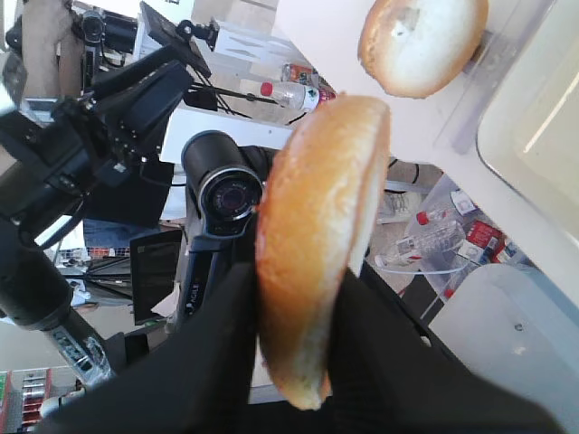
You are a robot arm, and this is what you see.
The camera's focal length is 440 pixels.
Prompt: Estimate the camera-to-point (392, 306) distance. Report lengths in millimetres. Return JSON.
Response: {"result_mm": 473}

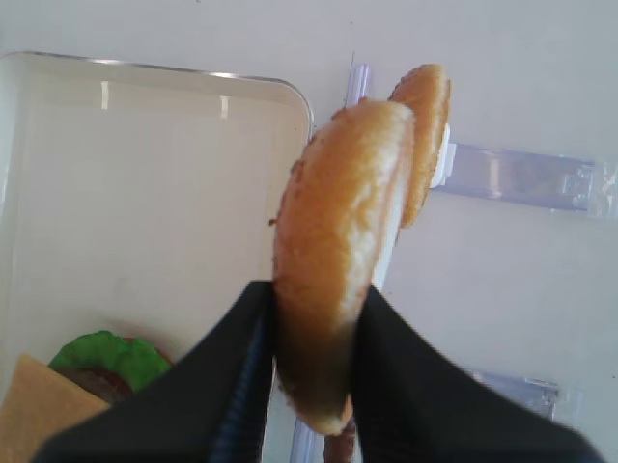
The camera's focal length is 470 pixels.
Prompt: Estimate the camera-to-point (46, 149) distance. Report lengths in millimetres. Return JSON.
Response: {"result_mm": 368}

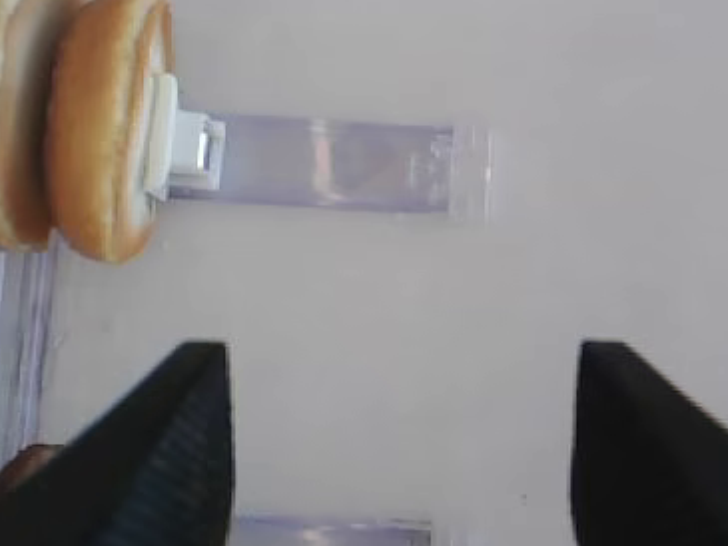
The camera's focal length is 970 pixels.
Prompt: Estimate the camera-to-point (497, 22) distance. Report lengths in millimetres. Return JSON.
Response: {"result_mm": 371}

